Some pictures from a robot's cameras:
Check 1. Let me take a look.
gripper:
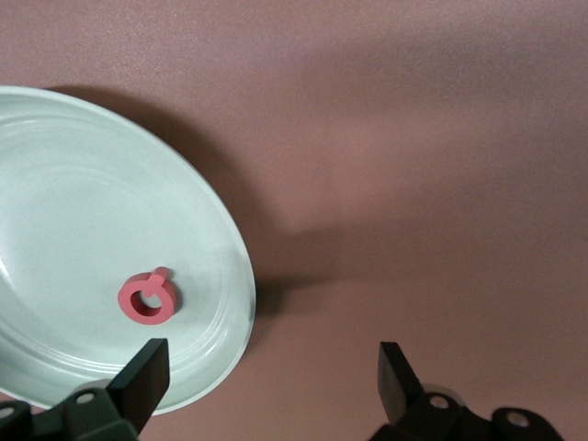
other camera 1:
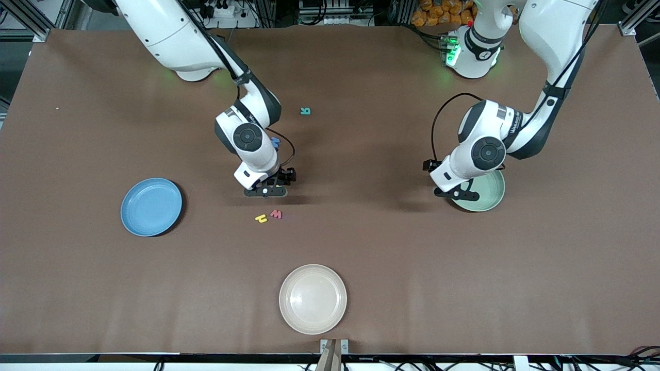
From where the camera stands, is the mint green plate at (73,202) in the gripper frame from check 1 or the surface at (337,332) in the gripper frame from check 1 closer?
The mint green plate at (73,202) in the gripper frame from check 1, I think.
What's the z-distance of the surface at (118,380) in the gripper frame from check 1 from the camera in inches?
Around 4.6 in.
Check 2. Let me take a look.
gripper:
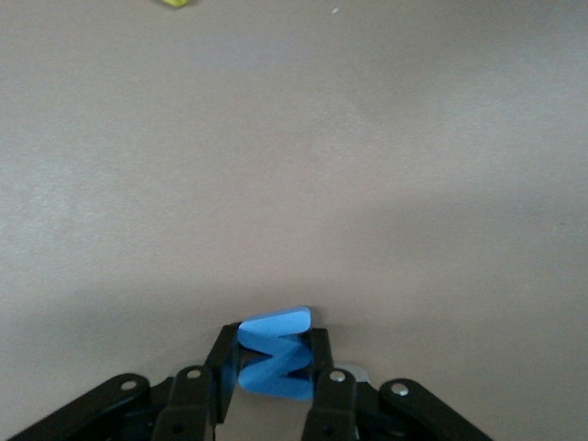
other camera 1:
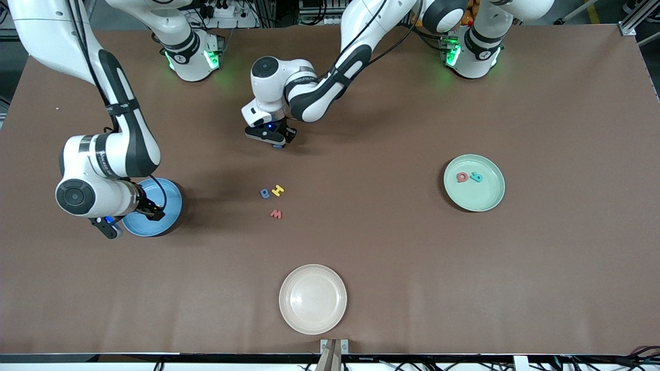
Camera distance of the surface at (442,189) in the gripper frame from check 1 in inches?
Somewhere near 7.4 in.
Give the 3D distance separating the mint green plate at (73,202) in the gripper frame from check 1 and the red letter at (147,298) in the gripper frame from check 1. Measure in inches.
The distance is about 2.7 in.
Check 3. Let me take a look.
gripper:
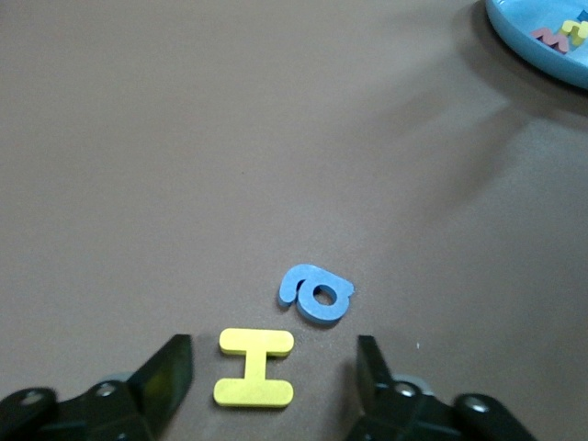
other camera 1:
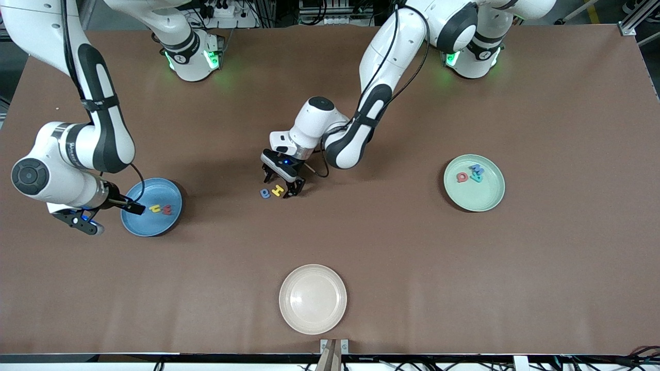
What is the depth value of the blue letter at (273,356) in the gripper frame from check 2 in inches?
About 5.8 in.
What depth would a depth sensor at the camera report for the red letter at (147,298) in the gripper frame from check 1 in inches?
Around 8.4 in.
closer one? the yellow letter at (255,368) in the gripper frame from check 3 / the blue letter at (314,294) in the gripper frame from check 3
It's the yellow letter.
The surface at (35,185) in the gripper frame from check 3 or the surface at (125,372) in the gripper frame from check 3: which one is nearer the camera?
It's the surface at (125,372) in the gripper frame from check 3.
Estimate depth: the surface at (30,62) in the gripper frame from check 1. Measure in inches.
Its depth is about 6.6 in.
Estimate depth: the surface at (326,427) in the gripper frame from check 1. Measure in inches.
Looks like 10.5 in.
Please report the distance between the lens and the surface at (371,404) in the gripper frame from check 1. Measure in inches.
10.0 in, roughly.
